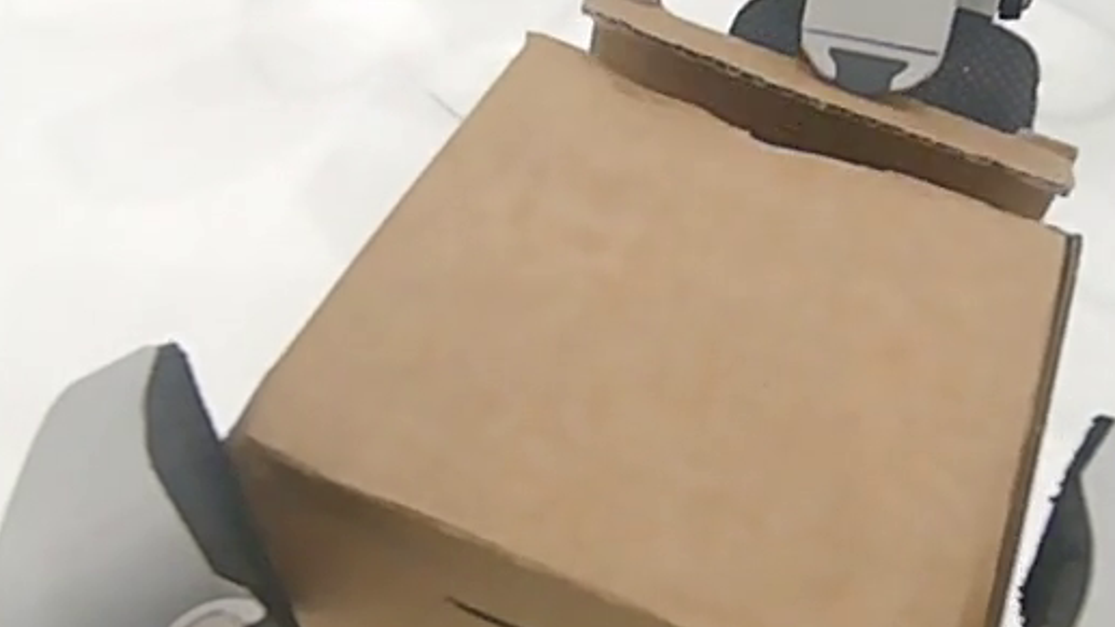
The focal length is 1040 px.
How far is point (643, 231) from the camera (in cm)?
12.6
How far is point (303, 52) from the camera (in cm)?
25.5
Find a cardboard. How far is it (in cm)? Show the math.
Pixel: (637, 475)
Endpoints: (321, 306), (1013, 557)
Span in the image = √((1013 - 321)² + (557 - 306)²) = 736 px
True span ≈ 7.9 cm
Depth = focal length · true span / span in the image = 1040 · 7.9 / 736 = 11.2 cm
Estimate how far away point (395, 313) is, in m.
0.113
